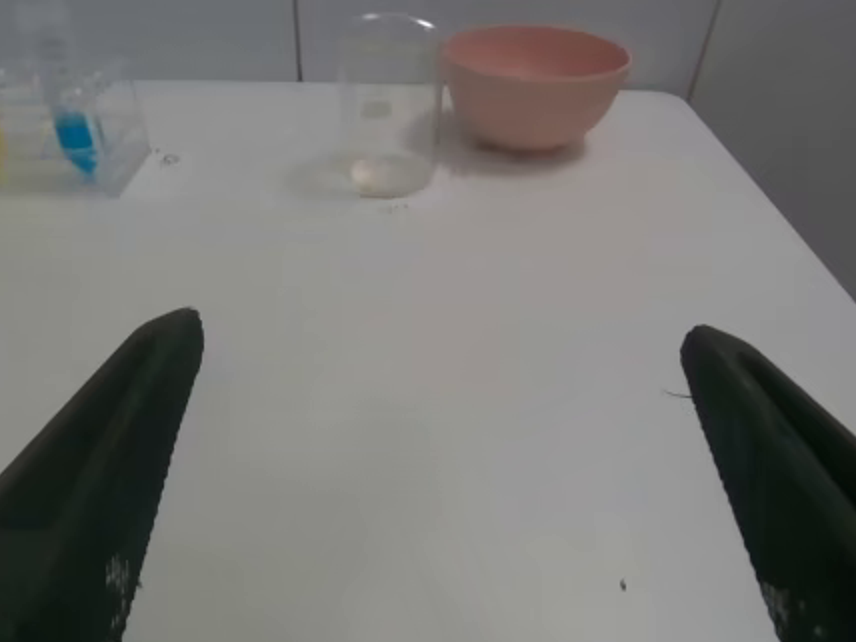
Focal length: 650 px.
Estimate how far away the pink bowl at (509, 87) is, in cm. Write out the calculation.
Physical span ≈ 12.5 cm
Opposite edges: (451, 89), (619, 89)
Span in the image = 619 − 451 = 168 px
Depth = focal length × physical span ÷ span in the image = 650 × 12.5 ÷ 168 = 48.4 cm
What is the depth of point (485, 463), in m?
0.289
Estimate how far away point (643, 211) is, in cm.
46.8
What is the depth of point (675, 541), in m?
0.259
